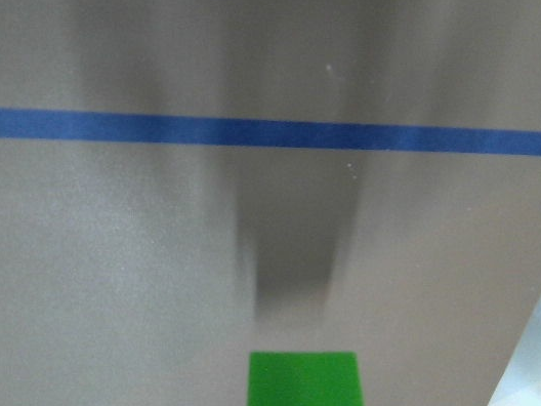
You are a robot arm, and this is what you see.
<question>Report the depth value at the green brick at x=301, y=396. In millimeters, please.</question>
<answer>129 mm</answer>
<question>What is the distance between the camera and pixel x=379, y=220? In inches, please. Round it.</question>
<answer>8 in</answer>
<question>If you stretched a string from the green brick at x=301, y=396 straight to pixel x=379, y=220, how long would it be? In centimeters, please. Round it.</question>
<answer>9 cm</answer>
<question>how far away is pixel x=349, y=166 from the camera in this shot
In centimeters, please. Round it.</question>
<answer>18 cm</answer>
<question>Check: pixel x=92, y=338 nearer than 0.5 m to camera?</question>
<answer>yes</answer>
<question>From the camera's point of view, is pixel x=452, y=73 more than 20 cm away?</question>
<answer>no</answer>
